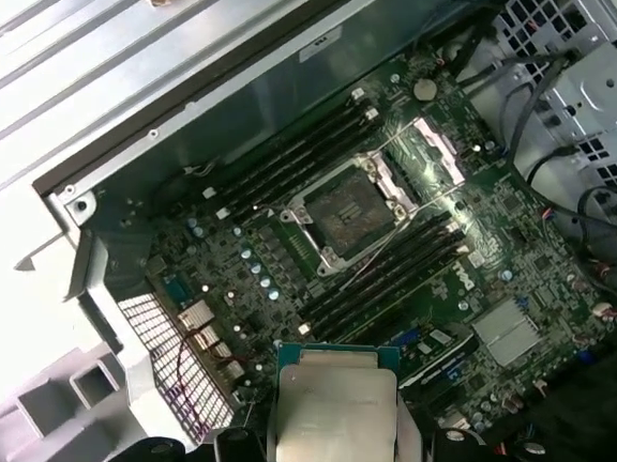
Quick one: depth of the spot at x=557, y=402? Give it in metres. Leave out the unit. 0.320
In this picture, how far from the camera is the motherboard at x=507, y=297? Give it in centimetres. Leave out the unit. 35.8
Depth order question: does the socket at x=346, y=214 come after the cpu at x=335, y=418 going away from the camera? Yes
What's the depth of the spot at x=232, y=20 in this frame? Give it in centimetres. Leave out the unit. 38.6
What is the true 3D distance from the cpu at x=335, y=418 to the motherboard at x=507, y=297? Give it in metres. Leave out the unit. 0.263
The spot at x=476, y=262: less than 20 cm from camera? No
